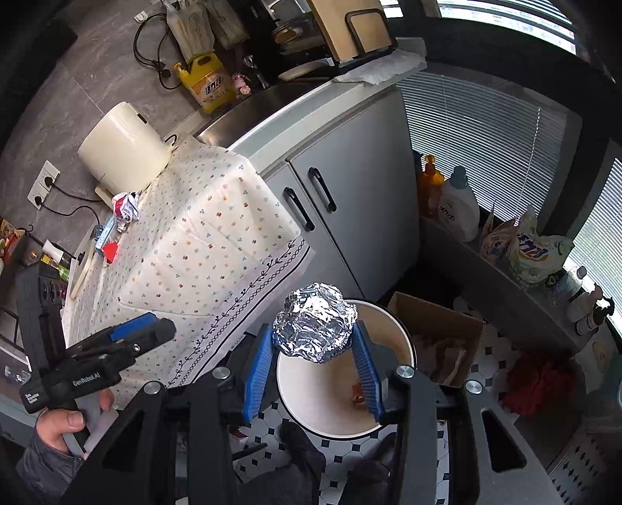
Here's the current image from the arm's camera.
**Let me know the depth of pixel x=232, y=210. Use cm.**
35.7 centimetres

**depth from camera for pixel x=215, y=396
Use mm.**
62 millimetres

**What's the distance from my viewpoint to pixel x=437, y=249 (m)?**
0.836 metres

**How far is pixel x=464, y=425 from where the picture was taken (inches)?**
1.9 inches

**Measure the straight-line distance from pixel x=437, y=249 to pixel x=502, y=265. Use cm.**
29.1 centimetres

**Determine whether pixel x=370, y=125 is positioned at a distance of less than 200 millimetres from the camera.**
no

